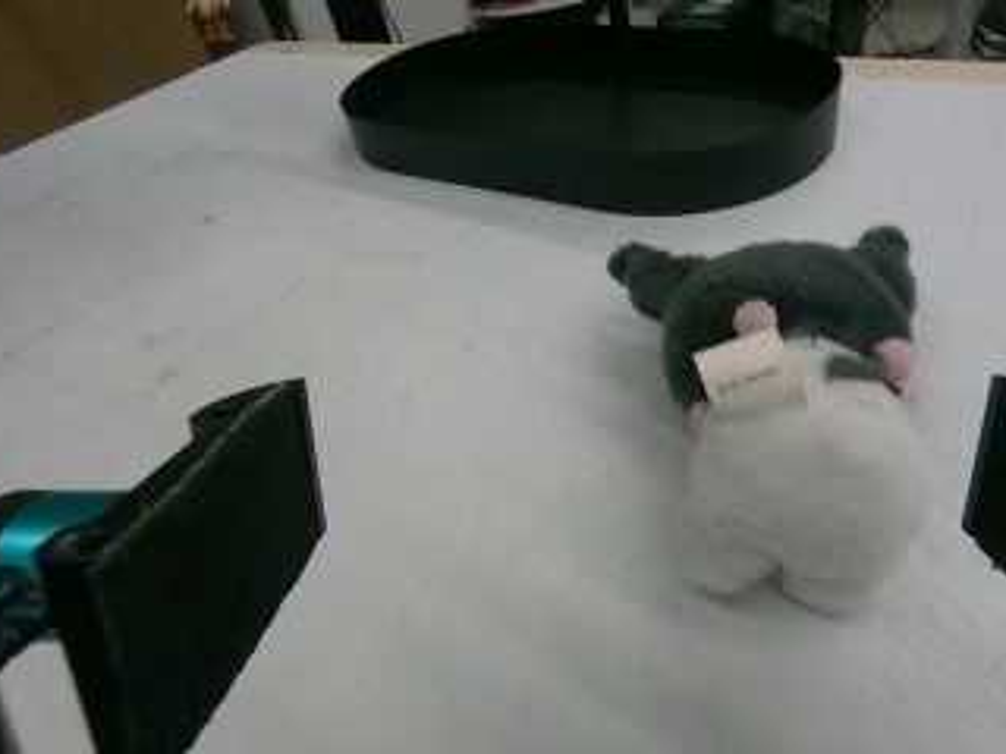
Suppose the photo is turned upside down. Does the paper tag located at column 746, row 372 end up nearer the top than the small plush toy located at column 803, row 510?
No
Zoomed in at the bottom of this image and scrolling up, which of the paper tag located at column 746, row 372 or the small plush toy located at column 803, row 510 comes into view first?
The small plush toy
